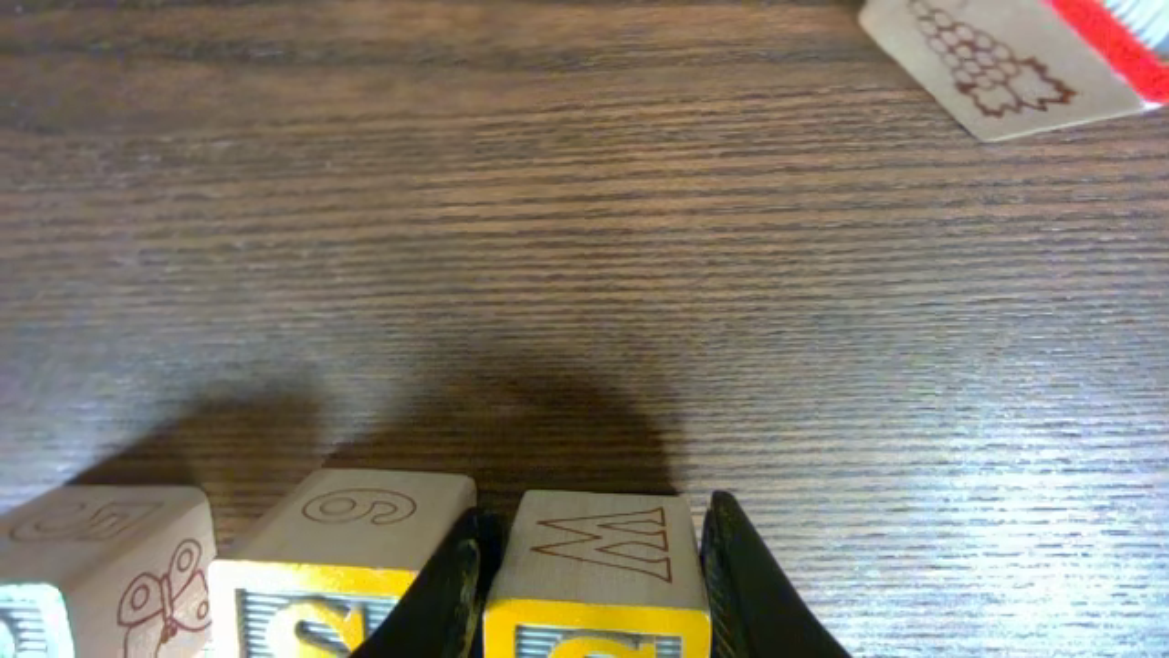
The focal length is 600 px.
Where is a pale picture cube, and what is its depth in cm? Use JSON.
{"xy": [598, 591], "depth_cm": 7.8}
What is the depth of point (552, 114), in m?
0.097
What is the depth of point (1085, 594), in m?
0.108
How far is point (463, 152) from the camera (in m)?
0.099
